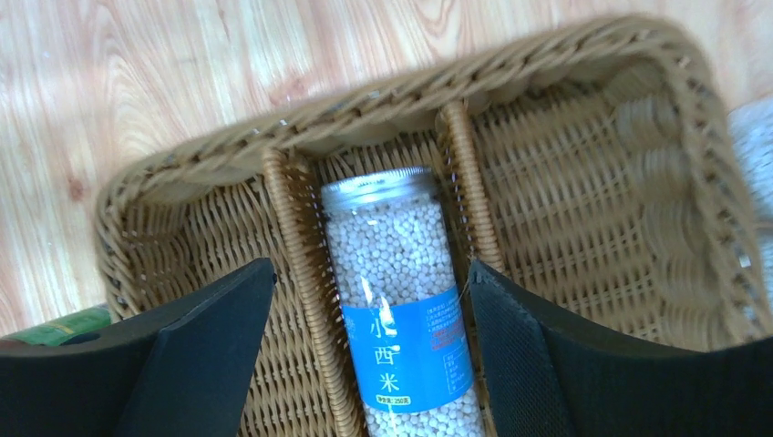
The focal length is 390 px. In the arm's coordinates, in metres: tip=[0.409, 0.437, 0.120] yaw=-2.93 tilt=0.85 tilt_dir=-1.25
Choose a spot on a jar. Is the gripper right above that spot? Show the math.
Jar: at (385, 227)
Spot straight below the gripper: (377, 258)
Offset right in the image ≈ 0.004 m
Offset up in the image ≈ 0.013 m
Image right, in the arm's axes = (cos(yaw), sin(yaw)) = (cos(-2.93), sin(-2.93)) = (-0.978, -0.210)
Image up, in the arm's axes = (-sin(yaw), cos(yaw)) = (0.210, -0.978)
Move = offset right × image right + offset up × image up = 0.004 × (-0.978, -0.210) + 0.013 × (0.210, -0.978) = (-0.001, -0.014) m
Goal = tip + move = (0.409, 0.437) + (-0.001, -0.014) = (0.408, 0.423) m
Length of the move = √((-0.001)² + (-0.014)²) = 0.014 m
Lined up (within 0.02 m)? 0.014 < 0.02, so yes
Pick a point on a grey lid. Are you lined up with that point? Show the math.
Grey lid: at (379, 187)
Spot straight below the gripper: (377, 258)
Offset right in the image ≈ 0.001 m
Offset up in the image ≈ 0.032 m
Image right, in the arm's axes = (cos(yaw), sin(yaw)) = (cos(-2.93), sin(-2.93)) = (-0.978, -0.210)
Image up, in the arm's axes = (-sin(yaw), cos(yaw)) = (0.210, -0.978)
Move = offset right × image right + offset up × image up = 0.001 × (-0.978, -0.210) + 0.032 × (0.210, -0.978) = (0.006, -0.032) m
Goal = tip + move = (0.409, 0.437) + (0.006, -0.032) = (0.415, 0.405) m
Length of the move = √(0.006² + (-0.032)²) = 0.033 m
Lined up (within 0.02 m)? 0.033 ≥ 0.02, so no
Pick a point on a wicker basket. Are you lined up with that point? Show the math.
Wicker basket: at (564, 127)
Spot straight below the gripper: (377, 258)
Offset right in the image ≈ 0.097 m
Offset up in the image ≈ 0.068 m
Image right, in the arm's axes = (cos(yaw), sin(yaw)) = (cos(-2.93), sin(-2.93)) = (-0.978, -0.210)
Image up, in the arm's axes = (-sin(yaw), cos(yaw)) = (0.210, -0.978)
Move = offset right × image right + offset up × image up = 0.097 × (-0.978, -0.210) + 0.068 × (0.210, -0.978) = (-0.081, -0.087) m
Goal = tip + move = (0.409, 0.437) + (-0.081, -0.087) = (0.328, 0.350) m
Length of the move = √((-0.081)² + (-0.087)²) = 0.119 m
Lined up (within 0.02 m)? 0.119 ≥ 0.02, so no
